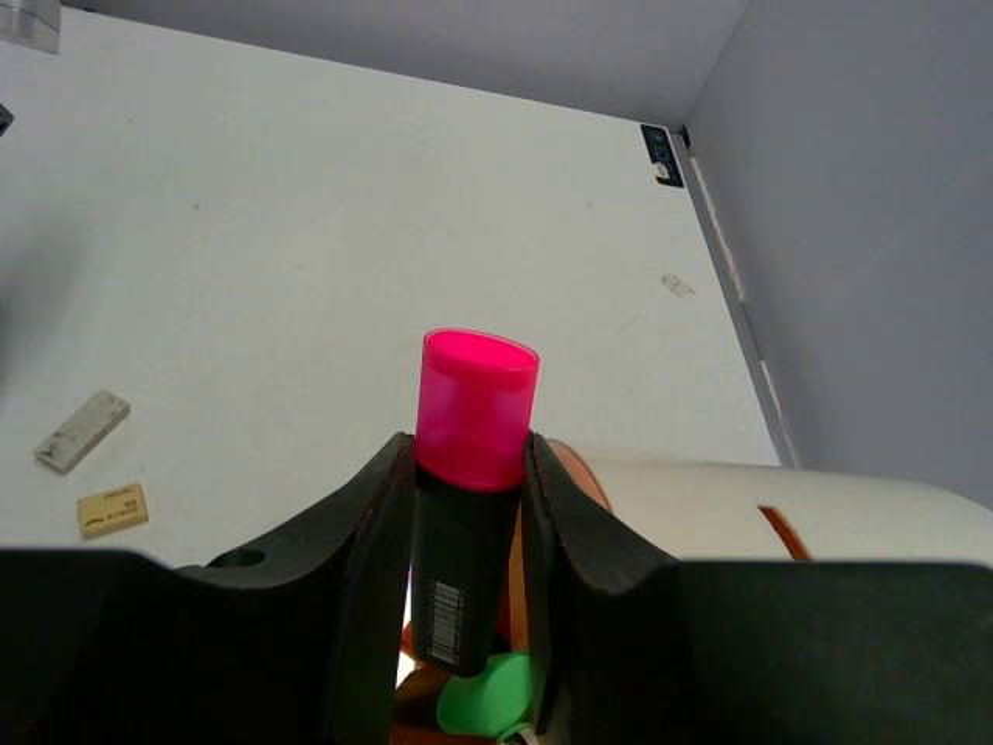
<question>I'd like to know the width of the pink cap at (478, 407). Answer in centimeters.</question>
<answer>2.5 cm</answer>
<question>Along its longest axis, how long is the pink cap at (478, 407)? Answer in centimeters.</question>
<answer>3.5 cm</answer>
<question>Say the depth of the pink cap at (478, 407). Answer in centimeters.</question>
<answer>13.0 cm</answer>
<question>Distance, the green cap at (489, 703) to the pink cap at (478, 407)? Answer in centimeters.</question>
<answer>9.8 cm</answer>
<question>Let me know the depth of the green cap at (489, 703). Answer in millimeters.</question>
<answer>174 mm</answer>
